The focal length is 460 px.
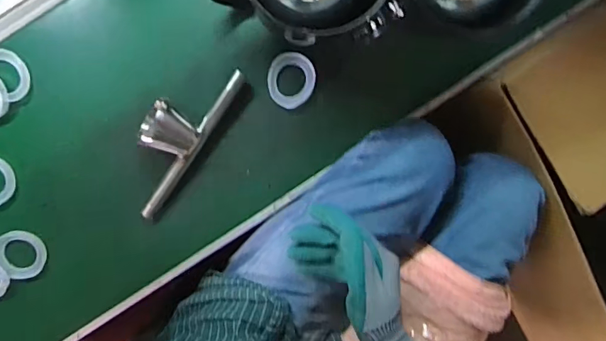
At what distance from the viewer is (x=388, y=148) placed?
0.515 m

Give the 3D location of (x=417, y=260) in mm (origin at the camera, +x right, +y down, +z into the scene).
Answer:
(141, 111, 568)

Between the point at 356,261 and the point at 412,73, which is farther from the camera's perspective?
the point at 412,73

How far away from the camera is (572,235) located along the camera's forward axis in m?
0.573

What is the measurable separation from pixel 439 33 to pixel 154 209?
39.0cm

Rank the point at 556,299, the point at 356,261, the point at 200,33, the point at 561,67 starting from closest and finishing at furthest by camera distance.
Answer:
the point at 356,261
the point at 200,33
the point at 561,67
the point at 556,299

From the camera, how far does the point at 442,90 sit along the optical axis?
0.570m

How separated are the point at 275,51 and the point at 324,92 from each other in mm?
75

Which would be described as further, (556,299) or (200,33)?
(556,299)

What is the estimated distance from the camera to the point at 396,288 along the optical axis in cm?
44.8

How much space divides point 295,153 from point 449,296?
24.4 centimetres

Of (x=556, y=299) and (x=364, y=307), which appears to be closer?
(x=364, y=307)

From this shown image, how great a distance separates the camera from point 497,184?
0.555 m

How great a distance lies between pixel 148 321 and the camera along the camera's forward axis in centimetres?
65.5

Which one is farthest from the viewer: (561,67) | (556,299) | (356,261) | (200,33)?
(556,299)

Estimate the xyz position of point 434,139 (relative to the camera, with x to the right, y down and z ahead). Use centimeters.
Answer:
(15.0, -3.5, 52.9)

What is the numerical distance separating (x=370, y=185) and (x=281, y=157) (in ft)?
0.395

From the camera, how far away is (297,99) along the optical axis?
0.552 metres

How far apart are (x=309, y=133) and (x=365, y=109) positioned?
75mm

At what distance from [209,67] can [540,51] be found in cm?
41.5

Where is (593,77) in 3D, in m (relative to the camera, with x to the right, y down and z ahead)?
(0.371, -0.118, 0.590)

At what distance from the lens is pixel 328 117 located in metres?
0.560

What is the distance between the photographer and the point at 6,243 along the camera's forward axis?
0.543 m
